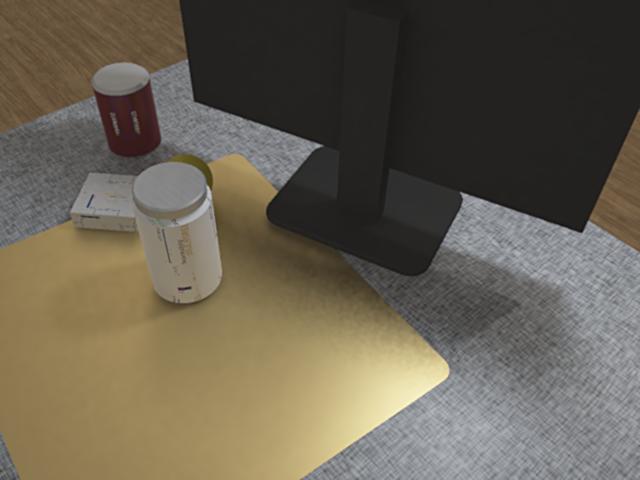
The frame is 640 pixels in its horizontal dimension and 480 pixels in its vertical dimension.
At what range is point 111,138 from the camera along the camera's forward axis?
0.873m

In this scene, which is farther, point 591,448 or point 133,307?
point 133,307

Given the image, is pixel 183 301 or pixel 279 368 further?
pixel 183 301

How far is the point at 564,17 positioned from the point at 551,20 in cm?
1.1

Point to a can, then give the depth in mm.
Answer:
[127, 109], 833 mm

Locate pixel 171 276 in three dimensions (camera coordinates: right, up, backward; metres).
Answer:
(-0.158, -0.039, -0.682)

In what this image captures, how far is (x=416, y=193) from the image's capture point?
2.759 feet

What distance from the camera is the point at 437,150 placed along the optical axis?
71.5cm

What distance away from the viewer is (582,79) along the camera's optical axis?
1.921ft

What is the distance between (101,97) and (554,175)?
559 mm

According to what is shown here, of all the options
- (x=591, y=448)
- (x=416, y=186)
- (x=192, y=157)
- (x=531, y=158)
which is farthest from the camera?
(x=416, y=186)

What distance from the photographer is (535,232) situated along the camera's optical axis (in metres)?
0.811

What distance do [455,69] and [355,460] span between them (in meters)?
0.391

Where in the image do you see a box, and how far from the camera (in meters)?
[105, 203], 0.792 meters

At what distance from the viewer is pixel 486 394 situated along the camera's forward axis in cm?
65.1

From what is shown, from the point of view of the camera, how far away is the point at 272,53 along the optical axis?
734 millimetres

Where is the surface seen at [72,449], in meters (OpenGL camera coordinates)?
(-0.232, -0.196, -0.602)

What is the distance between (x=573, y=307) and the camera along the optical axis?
730 millimetres
